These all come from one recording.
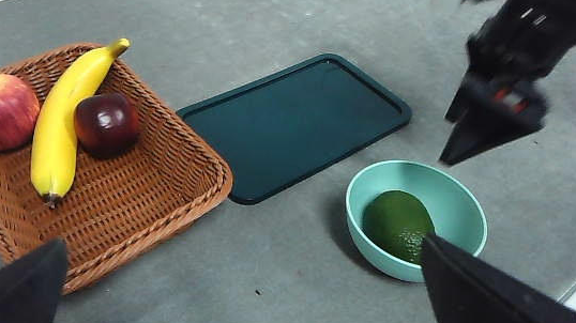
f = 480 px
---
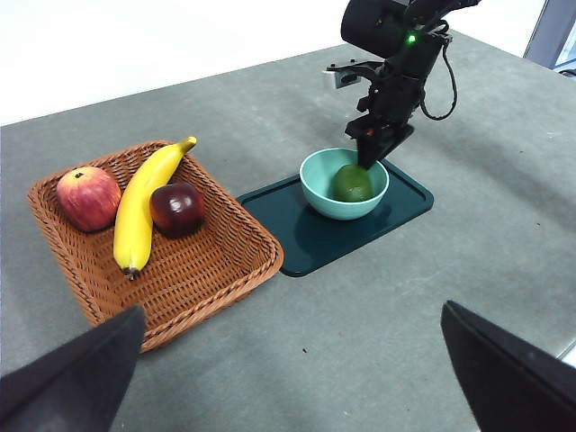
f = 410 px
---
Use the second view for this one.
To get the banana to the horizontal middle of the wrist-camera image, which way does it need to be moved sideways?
Right
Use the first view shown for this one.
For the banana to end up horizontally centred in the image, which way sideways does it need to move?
Right
